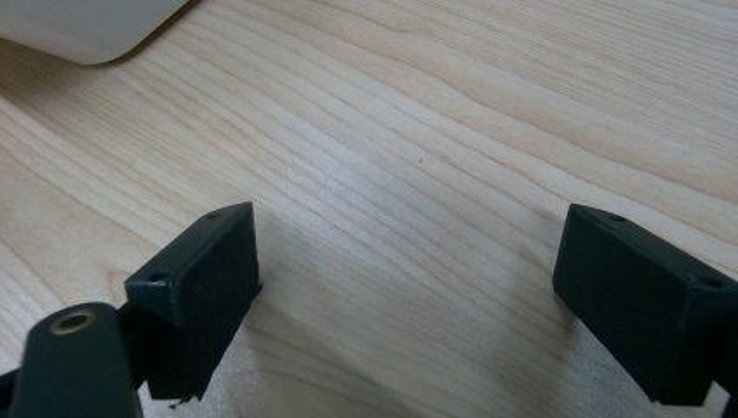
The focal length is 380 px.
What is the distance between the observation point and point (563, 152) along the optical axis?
0.395ft

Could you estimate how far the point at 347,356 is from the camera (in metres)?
0.093

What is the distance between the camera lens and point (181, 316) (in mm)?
61

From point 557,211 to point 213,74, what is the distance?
0.126m

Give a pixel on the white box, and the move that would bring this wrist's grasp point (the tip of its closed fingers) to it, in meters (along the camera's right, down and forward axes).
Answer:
(86,30), offset (-0.103, -0.066, 0.013)

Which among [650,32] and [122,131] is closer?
[122,131]

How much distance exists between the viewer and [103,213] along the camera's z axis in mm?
112

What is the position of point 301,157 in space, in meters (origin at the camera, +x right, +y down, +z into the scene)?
(-0.021, -0.016, 0.120)

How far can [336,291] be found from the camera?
3.95 inches

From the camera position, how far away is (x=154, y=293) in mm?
59

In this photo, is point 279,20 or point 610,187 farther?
point 279,20

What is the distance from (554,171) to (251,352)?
0.102m

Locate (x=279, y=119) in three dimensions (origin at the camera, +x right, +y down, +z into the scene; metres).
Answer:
(-0.030, -0.030, 0.128)

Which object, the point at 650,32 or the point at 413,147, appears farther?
the point at 650,32

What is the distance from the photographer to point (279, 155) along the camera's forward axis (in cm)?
12.1

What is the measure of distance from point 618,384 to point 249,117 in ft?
0.425

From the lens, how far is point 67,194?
115 mm

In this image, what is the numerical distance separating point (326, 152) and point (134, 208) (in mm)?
60
